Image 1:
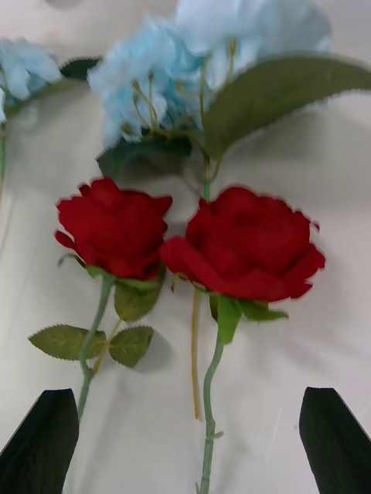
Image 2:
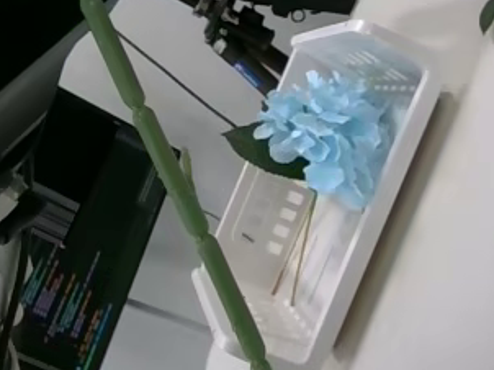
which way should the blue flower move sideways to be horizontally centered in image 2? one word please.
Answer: left
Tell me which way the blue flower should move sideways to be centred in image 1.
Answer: left
